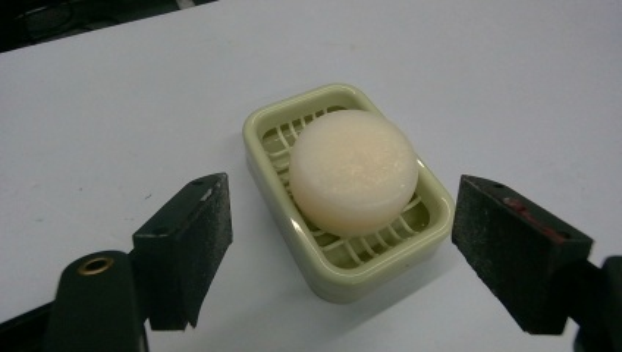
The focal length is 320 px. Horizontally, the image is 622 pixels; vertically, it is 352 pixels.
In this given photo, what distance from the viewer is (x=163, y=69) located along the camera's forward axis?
257 millimetres

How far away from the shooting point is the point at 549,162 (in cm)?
22.4

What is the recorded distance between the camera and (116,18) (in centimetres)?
140.4

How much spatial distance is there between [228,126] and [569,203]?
23.7 cm

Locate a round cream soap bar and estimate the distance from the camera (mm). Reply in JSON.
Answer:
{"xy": [354, 170], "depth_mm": 153}

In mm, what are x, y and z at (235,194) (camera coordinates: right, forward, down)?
(-48, 202, 11)

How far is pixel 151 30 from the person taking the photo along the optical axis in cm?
28.1

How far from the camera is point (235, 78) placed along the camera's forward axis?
255 mm

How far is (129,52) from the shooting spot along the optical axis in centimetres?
26.6

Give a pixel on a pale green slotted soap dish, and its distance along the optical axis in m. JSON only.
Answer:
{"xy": [272, 125], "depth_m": 0.202}

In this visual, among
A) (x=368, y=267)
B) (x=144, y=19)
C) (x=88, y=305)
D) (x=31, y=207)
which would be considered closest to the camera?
(x=88, y=305)

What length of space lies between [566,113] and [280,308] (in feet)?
0.861

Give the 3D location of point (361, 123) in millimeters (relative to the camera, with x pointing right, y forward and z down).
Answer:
(26, 167, -27)

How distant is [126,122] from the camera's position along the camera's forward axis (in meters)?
0.228

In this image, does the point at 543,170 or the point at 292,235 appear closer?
the point at 292,235

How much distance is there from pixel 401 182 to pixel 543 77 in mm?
216

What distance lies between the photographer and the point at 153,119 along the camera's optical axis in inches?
9.09

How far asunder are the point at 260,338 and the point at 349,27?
0.267 metres

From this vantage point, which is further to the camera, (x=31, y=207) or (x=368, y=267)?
(x=31, y=207)
